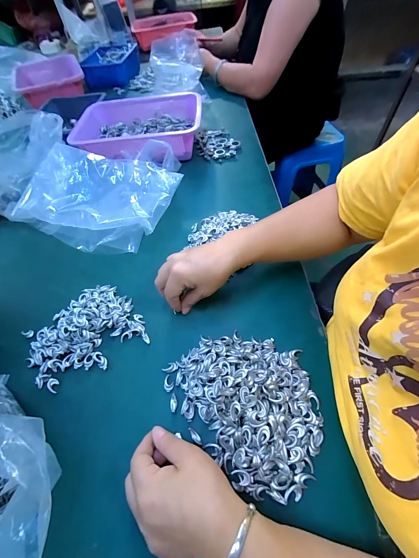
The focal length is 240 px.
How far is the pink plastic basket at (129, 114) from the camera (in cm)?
62.4
